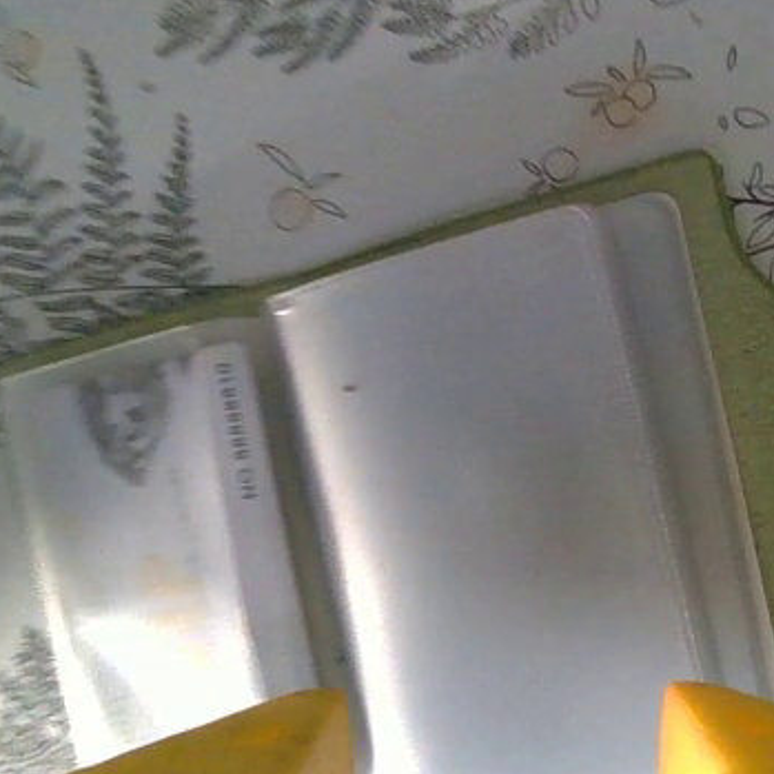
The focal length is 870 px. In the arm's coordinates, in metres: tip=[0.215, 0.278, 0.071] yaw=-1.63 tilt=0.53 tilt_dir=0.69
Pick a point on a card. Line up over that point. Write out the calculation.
Card: at (147, 540)
Going straight down, the gripper lands at: (615, 610)
Gap right in the picture ≈ -0.090 m
Gap up in the picture ≈ 0.007 m
Picture right, in the arm's axes = (cos(yaw), sin(yaw)) = (cos(-1.63), sin(-1.63)) = (-0.059, -0.998)
Picture up, in the arm's axes = (-sin(yaw), cos(yaw)) = (0.998, -0.059)
Move = gap right × picture right + gap up × picture up = -0.090 × (-0.059, -0.998) + 0.007 × (0.998, -0.059) = (0.012, 0.089) m
Target = tip + move = (0.215, 0.278) + (0.012, 0.089) = (0.227, 0.367) m
Length of the move = √(0.012² + 0.089²) = 0.090 m
Lined up before moving (within 0.02 m)? 0.090 ≥ 0.02, so no
